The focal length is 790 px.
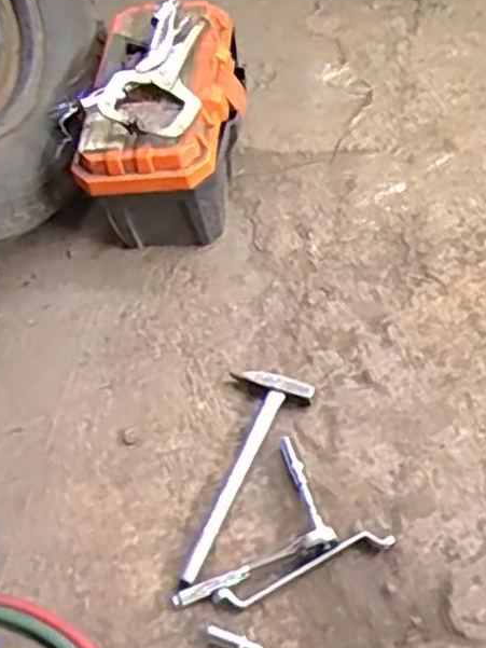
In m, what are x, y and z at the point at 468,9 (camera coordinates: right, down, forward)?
(0.451, -0.631, 1.507)

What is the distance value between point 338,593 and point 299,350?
1.098 ft

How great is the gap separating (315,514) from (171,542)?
18.1cm

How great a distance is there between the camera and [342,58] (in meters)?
1.472

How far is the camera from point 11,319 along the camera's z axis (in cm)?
123.5

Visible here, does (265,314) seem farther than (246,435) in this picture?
Yes

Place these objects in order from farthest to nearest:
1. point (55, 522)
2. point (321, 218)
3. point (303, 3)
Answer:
1. point (303, 3)
2. point (321, 218)
3. point (55, 522)

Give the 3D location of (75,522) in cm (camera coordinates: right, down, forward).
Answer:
(-20.8, 24.7, 103.2)

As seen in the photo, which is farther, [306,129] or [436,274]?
[306,129]

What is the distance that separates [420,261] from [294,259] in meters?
0.195

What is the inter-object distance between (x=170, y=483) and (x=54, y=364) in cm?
26.7

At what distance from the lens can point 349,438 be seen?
101.9 centimetres

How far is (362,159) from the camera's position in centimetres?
130.9

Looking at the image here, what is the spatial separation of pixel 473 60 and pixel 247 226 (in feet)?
1.821

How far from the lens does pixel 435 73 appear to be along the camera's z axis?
1.406 metres

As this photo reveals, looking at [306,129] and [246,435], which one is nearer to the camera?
[246,435]

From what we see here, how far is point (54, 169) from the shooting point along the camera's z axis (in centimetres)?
119.7

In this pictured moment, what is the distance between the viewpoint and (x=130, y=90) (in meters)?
1.132

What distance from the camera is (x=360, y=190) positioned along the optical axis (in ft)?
4.172

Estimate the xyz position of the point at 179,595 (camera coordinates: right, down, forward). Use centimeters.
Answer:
(-7.1, 31.1, 94.5)

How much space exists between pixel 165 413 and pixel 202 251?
289mm

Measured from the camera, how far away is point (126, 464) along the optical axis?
3.504 ft

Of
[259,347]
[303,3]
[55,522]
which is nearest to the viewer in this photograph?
[55,522]
